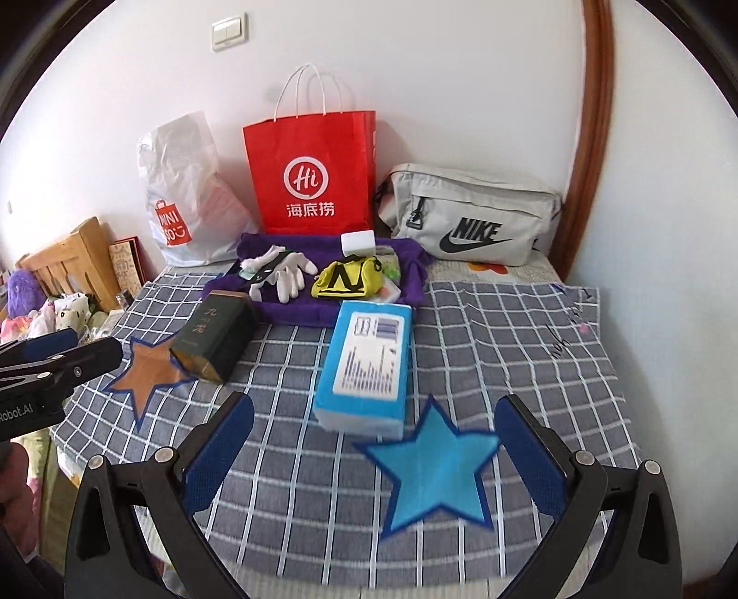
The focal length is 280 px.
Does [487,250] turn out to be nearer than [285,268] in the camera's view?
No

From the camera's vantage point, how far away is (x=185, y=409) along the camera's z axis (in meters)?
0.30

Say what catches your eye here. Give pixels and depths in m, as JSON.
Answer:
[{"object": "red paper bag", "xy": [311, 175], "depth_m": 0.460}, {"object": "blue pack", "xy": [366, 364], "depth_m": 0.293}, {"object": "white sponge", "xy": [358, 240], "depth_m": 0.413}, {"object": "purple towel", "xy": [406, 286], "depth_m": 0.440}, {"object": "grey sling bag", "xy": [470, 220], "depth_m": 0.477}, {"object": "dark green box", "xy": [215, 334], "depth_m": 0.316}]

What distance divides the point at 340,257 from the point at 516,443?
48.7 centimetres

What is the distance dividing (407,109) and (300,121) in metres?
0.23

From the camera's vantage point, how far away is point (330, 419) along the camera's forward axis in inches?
10.63

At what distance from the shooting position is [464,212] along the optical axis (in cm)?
47.3

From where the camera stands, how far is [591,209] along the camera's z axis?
498 mm

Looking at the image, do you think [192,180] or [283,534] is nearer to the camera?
[283,534]

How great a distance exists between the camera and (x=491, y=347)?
37.6 cm

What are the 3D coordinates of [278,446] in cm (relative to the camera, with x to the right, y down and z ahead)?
(-10.6, 14.6, 27.8)

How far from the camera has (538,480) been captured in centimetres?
6.8

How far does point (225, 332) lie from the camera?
328 mm

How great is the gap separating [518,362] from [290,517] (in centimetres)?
33.9

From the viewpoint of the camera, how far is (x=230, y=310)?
34.8 centimetres

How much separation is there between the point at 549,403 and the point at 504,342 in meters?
0.12

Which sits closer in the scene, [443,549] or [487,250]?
[443,549]

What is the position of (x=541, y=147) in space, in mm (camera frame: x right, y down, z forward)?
(379, -377, 483)
